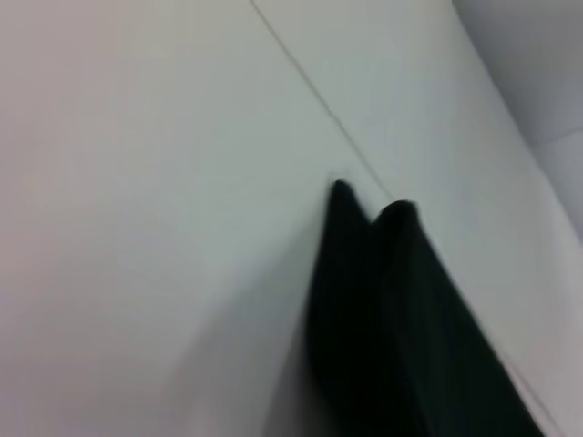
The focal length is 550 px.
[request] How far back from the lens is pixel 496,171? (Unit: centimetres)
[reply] 67.2 cm
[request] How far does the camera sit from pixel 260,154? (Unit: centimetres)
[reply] 26.8 cm
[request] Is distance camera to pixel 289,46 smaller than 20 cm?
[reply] no
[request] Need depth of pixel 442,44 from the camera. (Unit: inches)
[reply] 26.3 in
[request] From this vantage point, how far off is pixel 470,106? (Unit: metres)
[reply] 0.677 m
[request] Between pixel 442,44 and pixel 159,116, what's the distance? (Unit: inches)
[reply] 21.1 in
